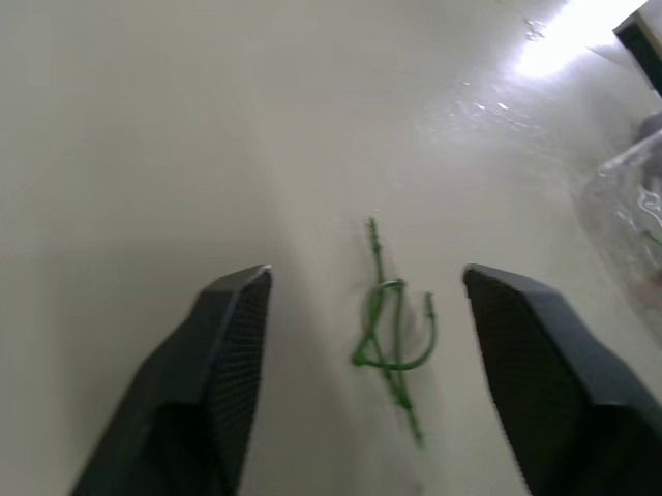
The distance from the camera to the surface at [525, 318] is 72 millimeters.
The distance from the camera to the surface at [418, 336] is 133 millimeters.
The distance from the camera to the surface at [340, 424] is 104 millimeters.
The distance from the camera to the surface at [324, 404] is 103 millimeters.
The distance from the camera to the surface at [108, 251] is 92 millimeters.
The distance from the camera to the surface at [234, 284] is 88 millimeters.
